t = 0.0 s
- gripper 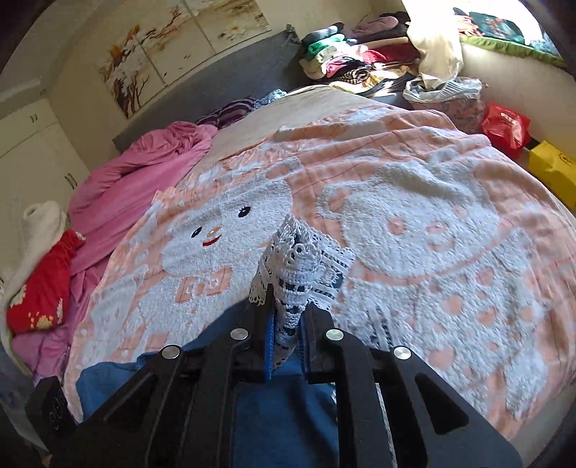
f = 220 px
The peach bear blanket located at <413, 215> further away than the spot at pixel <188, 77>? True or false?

false

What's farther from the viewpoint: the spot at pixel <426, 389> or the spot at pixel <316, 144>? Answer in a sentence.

Of the two, the spot at pixel <426, 389> and the spot at pixel <316, 144>, the farther is the spot at pixel <316, 144>.

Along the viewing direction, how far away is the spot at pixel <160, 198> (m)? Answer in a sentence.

The spot at pixel <160, 198> has a depth from the camera of 0.740 m.

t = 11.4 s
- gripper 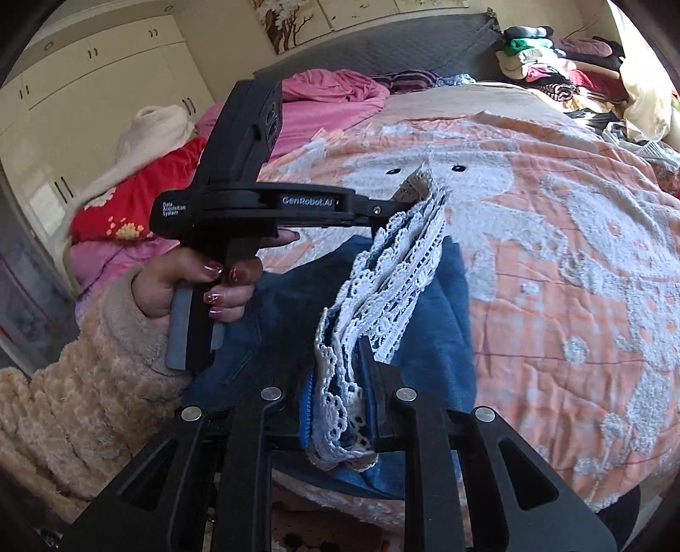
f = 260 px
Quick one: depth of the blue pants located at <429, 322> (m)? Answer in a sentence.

The picture puts the blue pants located at <429, 322> at a depth of 0.173 m.

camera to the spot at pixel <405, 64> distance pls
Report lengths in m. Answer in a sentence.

The spot at pixel <405, 64> appears at a camera distance of 1.406 m.

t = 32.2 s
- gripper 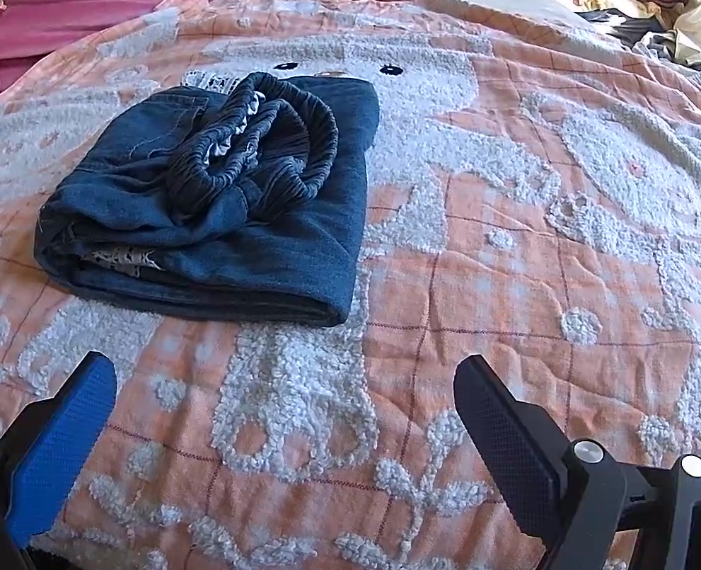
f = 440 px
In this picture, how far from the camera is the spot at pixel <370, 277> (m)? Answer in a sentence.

Along the camera's viewing axis, the spot at pixel <370, 277> is 0.225 m out.

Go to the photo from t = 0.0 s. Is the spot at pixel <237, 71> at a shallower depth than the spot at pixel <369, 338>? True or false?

false

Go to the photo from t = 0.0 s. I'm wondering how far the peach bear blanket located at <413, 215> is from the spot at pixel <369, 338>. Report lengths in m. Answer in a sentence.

The estimated distance from the peach bear blanket located at <413, 215> to the spot at pixel <369, 338> is 0.143 m.

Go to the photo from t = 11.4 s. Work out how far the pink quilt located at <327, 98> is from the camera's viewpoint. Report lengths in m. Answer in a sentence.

The distance from the camera to the pink quilt located at <327, 98> comes out to 0.815 m.

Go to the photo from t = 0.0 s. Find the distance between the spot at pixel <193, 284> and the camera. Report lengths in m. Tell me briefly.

The depth of the spot at pixel <193, 284> is 0.309 m.

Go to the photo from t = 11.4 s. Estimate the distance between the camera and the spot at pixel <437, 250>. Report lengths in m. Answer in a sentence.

The scene depth at the spot at pixel <437, 250> is 0.151 m.

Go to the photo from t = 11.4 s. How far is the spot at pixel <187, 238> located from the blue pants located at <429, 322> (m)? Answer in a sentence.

The actual distance between the spot at pixel <187, 238> and the blue pants located at <429, 322> is close to 0.169 m.

